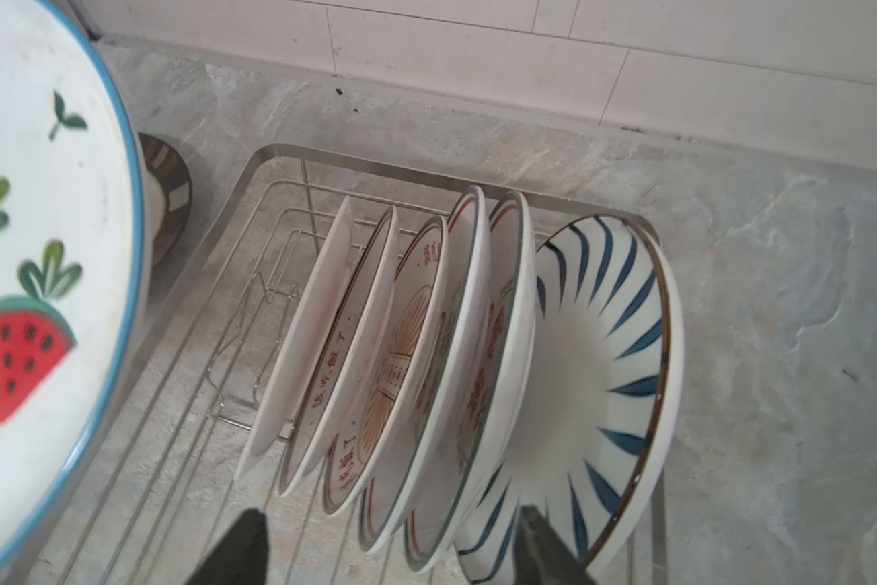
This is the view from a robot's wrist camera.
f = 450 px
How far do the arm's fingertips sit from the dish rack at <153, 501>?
0.336 m
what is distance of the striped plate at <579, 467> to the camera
0.208 m
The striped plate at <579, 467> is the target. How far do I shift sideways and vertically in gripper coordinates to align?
right by 0.090 m, then down by 0.081 m
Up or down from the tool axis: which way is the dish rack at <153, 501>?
down
